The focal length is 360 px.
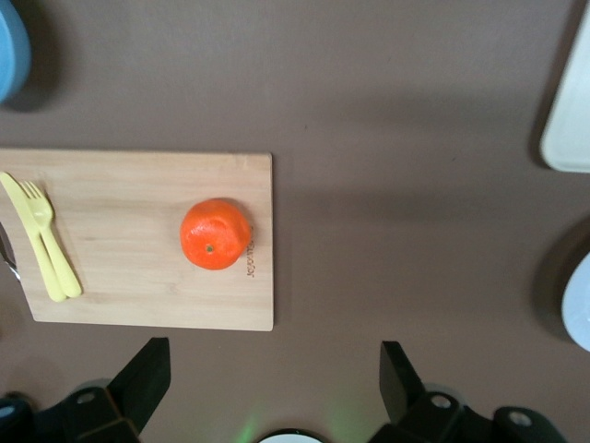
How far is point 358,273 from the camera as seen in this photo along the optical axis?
1.495ft

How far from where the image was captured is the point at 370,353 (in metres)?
0.510

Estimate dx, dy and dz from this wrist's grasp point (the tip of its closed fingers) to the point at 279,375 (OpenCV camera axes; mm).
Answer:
(-17, 160, 366)

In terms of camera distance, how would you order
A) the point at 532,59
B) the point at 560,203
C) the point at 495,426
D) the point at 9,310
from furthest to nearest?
the point at 9,310 > the point at 560,203 > the point at 532,59 > the point at 495,426

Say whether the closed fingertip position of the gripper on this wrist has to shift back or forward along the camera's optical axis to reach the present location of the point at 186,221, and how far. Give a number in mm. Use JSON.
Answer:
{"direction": "forward", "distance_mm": 208}

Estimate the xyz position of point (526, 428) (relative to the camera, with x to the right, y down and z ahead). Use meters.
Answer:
(0.059, 0.052, 0.091)

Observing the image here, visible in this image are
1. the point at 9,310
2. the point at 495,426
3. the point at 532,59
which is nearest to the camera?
the point at 495,426

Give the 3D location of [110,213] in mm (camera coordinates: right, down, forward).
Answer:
(-219, -14, 415)

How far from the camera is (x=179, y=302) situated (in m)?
0.465

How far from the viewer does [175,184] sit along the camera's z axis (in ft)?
1.310

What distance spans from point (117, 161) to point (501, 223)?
0.447 meters

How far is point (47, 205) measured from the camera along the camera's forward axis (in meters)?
0.410

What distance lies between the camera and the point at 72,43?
0.353m

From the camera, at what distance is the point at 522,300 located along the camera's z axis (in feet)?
1.535

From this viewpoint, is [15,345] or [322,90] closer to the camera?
[322,90]

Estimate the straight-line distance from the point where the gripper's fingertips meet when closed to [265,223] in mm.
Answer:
261

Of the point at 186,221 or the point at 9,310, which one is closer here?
the point at 186,221

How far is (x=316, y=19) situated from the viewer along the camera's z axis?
34.1cm

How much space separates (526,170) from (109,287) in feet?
1.719

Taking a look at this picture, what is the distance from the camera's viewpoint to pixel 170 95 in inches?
14.64

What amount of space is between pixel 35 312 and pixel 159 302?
7.04 inches

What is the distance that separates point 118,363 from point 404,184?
1.570ft

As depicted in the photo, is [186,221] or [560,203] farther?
[560,203]

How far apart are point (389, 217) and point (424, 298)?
5.09 inches

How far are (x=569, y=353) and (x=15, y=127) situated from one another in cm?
76.1

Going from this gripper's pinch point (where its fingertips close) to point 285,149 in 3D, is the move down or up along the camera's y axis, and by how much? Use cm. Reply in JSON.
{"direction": "up", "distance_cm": 14.6}

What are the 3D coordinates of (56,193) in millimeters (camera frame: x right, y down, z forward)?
(-277, -37, 407)
